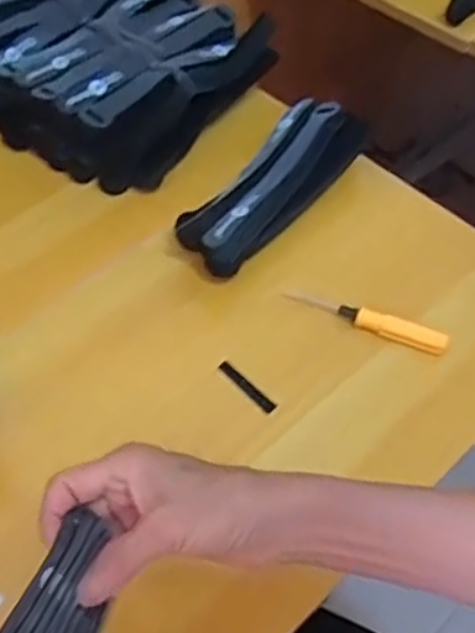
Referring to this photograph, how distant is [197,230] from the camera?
1.859ft

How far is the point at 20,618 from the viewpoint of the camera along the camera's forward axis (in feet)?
1.036

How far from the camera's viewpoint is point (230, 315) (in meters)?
0.575

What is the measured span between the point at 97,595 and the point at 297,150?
0.416 m

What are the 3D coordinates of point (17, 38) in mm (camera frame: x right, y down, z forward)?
(-195, -246, 646)

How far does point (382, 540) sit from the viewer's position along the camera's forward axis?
35.9 cm

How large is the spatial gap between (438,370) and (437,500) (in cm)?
19.1

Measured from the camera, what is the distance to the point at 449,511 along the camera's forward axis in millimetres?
369

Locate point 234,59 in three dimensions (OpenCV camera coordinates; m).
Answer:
(-0.003, -0.232, 0.664)

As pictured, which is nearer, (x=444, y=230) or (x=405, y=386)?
(x=405, y=386)

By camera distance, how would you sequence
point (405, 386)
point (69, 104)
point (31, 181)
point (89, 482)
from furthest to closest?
1. point (31, 181)
2. point (69, 104)
3. point (405, 386)
4. point (89, 482)

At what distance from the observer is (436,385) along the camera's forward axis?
0.540 meters

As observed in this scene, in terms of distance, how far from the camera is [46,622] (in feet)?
1.066

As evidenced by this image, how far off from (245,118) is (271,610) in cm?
42.6

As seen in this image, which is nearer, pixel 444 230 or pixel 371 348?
pixel 371 348

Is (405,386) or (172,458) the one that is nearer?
(172,458)

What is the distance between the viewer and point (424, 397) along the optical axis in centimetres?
53.2

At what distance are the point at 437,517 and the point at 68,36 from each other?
0.511 meters

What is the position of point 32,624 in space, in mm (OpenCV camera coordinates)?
(-92, 139, 319)

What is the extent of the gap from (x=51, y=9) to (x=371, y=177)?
32.5 cm

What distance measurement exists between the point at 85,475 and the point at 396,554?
0.160 metres

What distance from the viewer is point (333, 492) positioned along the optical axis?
0.364 meters

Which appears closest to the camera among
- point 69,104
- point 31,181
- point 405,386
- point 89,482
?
point 89,482
